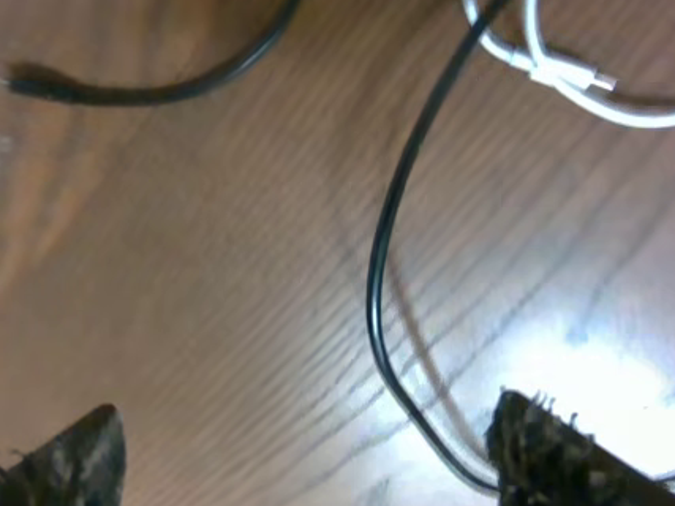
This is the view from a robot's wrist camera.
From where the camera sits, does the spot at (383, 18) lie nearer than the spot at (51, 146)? yes
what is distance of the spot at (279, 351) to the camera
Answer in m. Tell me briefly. Its depth is about 0.221m.
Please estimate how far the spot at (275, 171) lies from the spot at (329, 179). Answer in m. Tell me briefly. Close to 0.021m.
